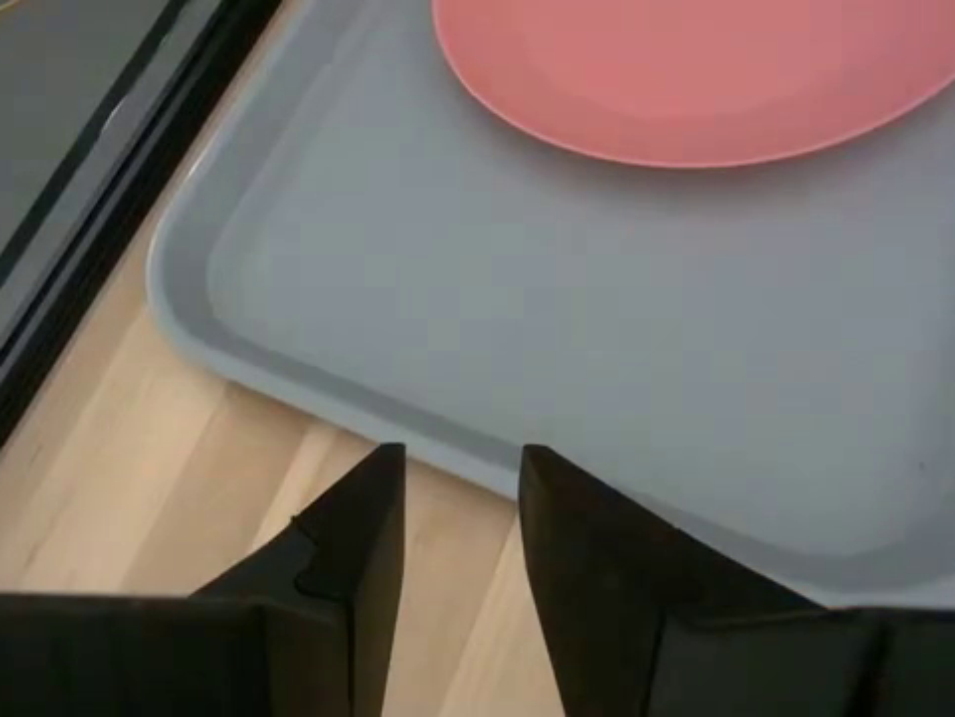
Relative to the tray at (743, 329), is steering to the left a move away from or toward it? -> away from
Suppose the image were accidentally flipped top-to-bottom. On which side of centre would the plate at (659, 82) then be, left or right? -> right
